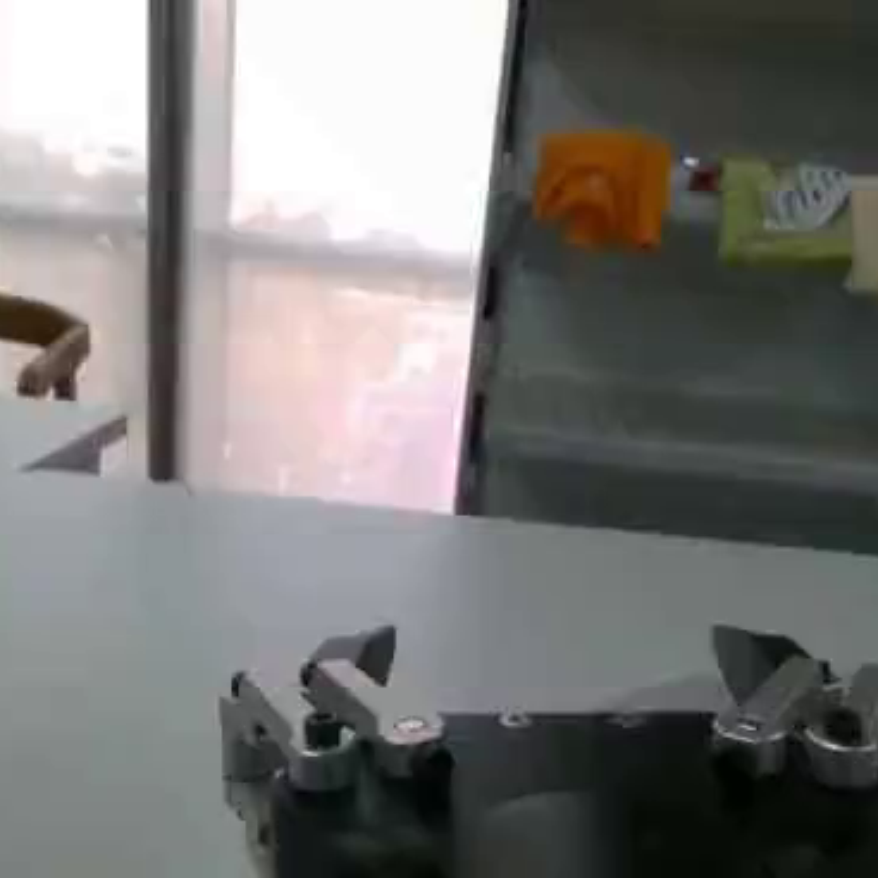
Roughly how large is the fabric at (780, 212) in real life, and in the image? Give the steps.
Physical size ≈ 18.1 cm
Edges: (721, 212), (848, 212)
Size in pixels = 848 − 721 = 127 px
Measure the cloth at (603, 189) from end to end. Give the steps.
Physical size ≈ 18.5 cm
Edges: (535, 186), (668, 192)
Size in pixels = √((668 − 535)² + (192 − 186)²) = 133 px
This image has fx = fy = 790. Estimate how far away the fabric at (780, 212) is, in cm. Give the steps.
Depth = focal length × physical size / size in pixels = 790 × 18.1 / 127 = 112.6 cm
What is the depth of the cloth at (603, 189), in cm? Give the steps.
Depth = focal length × physical size / size in pixels = 790 × 18.5 / 133 = 109.9 cm
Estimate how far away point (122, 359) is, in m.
1.769
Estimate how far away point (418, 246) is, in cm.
167.4
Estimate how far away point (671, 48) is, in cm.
141.7
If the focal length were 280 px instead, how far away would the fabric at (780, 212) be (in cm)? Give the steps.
Depth = focal length × physical size / size in pixels = 280 × 18.1 / 127 = 39.9 cm
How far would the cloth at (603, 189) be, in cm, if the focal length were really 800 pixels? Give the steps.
Depth = focal length × physical size / size in pixels = 800 × 18.5 / 133 = 111.3 cm
